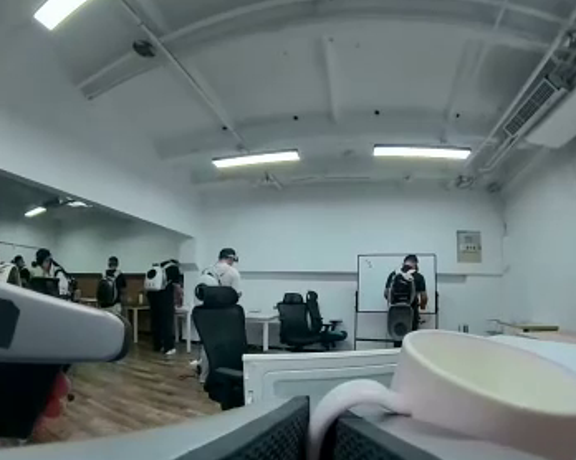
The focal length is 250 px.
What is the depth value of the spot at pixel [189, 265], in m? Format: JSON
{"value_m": 4.804}
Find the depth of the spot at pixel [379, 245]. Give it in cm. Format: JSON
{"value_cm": 410.7}
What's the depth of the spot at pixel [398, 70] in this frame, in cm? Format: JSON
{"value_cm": 247.4}
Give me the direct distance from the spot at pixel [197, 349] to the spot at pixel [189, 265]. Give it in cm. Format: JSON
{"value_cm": 162.1}
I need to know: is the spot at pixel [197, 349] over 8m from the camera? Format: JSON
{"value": false}
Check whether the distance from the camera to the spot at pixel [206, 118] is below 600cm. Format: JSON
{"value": true}
